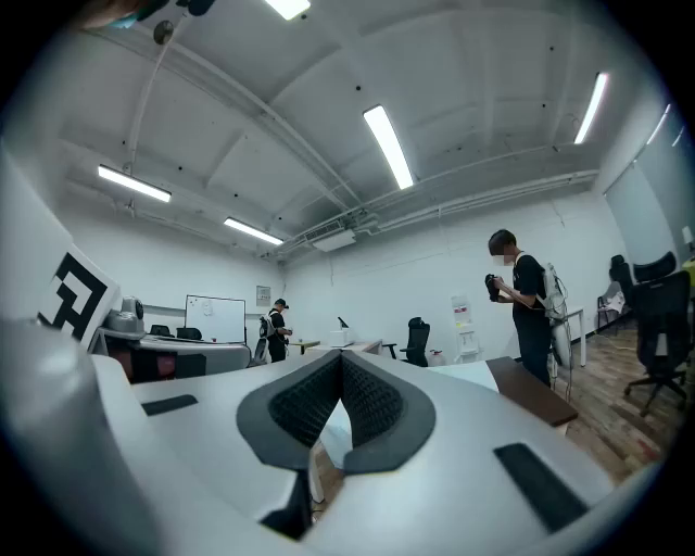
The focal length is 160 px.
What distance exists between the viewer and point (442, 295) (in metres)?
2.579

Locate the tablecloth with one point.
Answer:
(326, 433)

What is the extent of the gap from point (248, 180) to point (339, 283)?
2.708 metres

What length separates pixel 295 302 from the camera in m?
4.295

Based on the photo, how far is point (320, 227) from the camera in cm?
311.0

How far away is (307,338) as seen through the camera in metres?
3.854

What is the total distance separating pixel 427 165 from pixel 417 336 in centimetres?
302.4

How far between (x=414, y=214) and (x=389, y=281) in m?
1.323

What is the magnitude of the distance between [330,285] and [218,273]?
2.610 m

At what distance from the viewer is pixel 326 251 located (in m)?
3.817

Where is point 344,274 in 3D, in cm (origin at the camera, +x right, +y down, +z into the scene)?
(-0.8, 1.3, 368.6)

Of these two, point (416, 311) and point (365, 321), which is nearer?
point (416, 311)

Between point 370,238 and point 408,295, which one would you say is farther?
point 370,238

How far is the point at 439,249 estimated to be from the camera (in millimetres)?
2757

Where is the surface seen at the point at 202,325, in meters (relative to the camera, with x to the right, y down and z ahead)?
(-2.626, 0.953, 2.400)

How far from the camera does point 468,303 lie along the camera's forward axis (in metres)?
2.194

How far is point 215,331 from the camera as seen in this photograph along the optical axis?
2570mm
